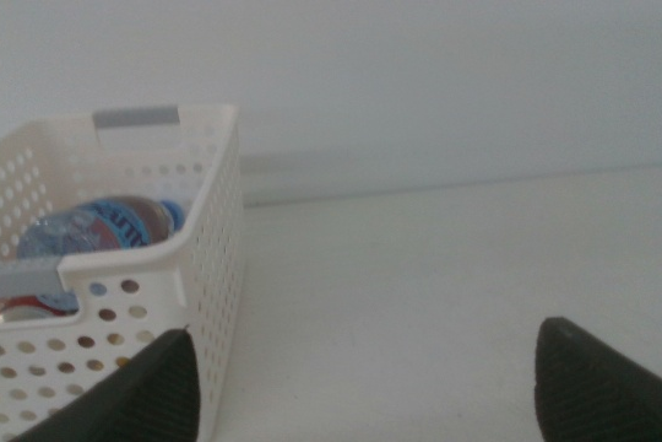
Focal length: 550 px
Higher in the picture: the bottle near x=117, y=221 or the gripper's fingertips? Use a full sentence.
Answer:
The bottle near x=117, y=221 is higher in the picture.
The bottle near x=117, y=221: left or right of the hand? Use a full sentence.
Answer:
To grasp the bottle near x=117, y=221, the jaws have to slide left.
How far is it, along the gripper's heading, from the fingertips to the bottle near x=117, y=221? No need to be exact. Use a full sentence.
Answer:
The along-axis distance from the fingertips to the bottle near x=117, y=221 works out to 0.25 m.
